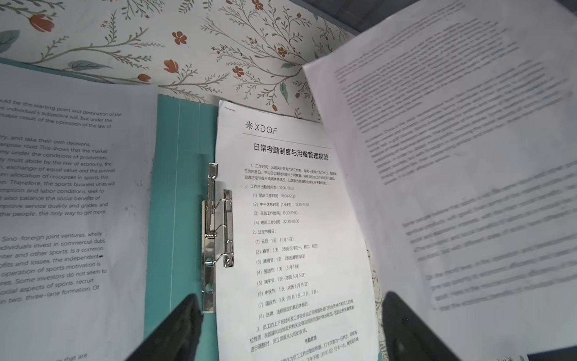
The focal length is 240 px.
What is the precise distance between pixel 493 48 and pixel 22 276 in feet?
1.277

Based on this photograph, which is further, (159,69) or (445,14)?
(159,69)

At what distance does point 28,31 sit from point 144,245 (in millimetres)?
202

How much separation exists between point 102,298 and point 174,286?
5.2 centimetres

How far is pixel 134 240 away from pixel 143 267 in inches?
0.91

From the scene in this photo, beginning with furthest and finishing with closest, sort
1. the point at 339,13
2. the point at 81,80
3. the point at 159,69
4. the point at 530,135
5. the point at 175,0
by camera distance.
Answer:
the point at 339,13
the point at 175,0
the point at 159,69
the point at 81,80
the point at 530,135

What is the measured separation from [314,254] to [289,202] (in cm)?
6.8

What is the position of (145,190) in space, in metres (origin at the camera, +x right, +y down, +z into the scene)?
(-0.134, 0.008, 0.224)

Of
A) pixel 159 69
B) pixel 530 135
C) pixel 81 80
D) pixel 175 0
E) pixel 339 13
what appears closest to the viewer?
pixel 530 135

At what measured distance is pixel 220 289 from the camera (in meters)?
0.236

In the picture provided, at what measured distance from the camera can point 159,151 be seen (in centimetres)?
23.7

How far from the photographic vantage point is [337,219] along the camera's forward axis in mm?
334

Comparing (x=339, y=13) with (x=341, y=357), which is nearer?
(x=341, y=357)

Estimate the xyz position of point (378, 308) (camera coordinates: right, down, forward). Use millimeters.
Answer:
(125, 165, 335)

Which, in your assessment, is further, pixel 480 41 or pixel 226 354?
pixel 226 354

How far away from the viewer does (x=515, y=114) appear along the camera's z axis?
0.553ft

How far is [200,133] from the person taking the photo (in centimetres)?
26.2

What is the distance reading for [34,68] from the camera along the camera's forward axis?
0.200 metres

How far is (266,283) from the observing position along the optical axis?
262 millimetres

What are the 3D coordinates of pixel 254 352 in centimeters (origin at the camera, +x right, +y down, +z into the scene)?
(-3.3, 15.6, 24.0)

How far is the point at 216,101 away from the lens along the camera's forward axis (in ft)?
0.926

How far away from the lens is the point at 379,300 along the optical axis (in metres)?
0.340

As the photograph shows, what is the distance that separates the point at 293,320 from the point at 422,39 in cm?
29.5
